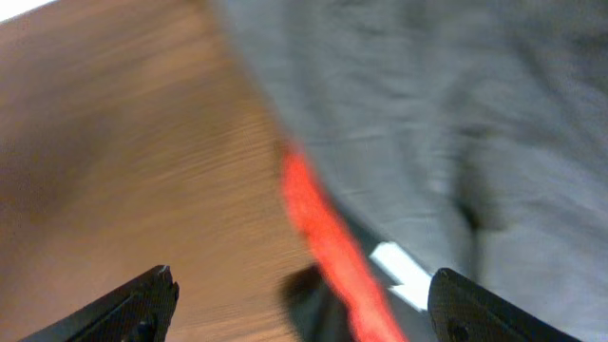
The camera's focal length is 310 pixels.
Q1. How much further along its pointing direction must the tool tip go to reach the level of the grey cloth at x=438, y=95? Use mm. Just the number.
A1. 179

Q2. For the fingers to point straight at the grey cloth, how much horizontal and vertical travel is needed? Use mm. Just the number. Positive means left and up.
A2. -109, +23

